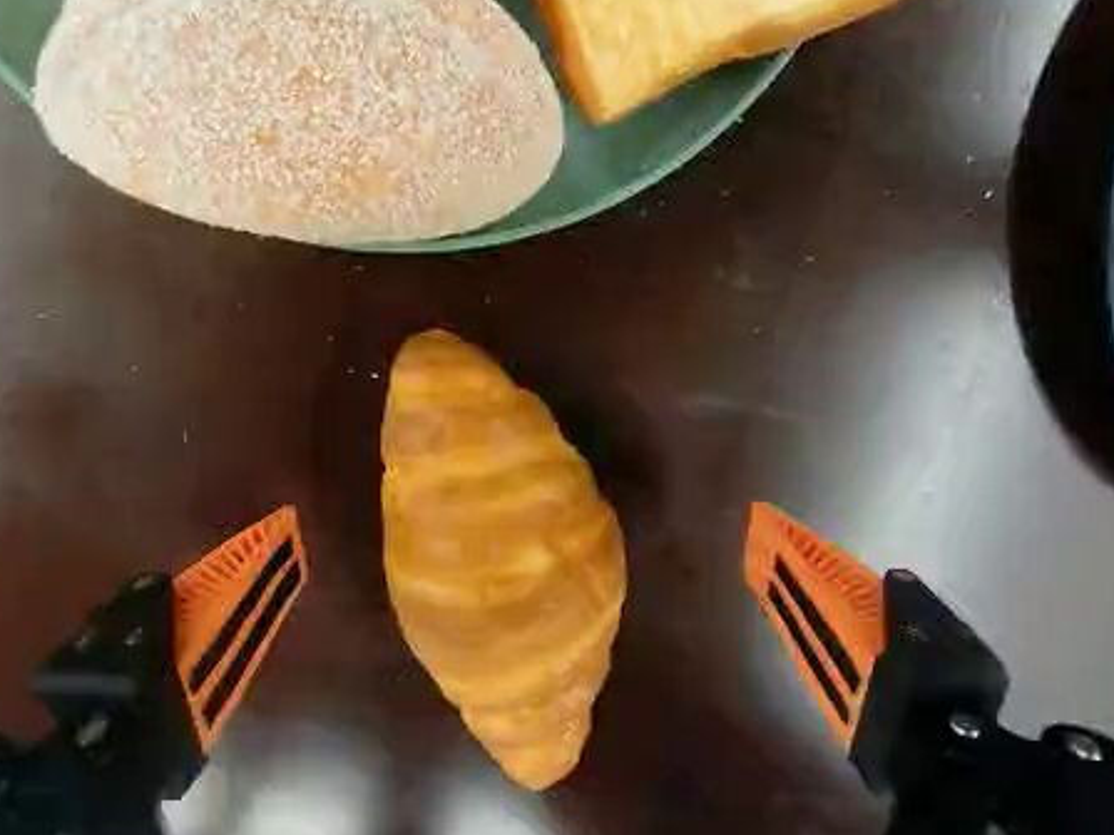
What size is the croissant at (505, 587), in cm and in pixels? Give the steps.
True span ≈ 12.7 cm
Edges: (495, 365), (515, 780)
Apparent span = √((515 − 495)² + (780 − 365)²) = 415 px
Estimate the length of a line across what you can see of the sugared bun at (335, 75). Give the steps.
True span ≈ 10.3 cm
Edges: (56, 23), (560, 117)
Apparent span = √((560 − 56)² + (117 − 23)²) = 513 px
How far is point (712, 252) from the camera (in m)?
0.18
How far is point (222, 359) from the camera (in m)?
0.18
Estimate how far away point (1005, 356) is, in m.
0.20
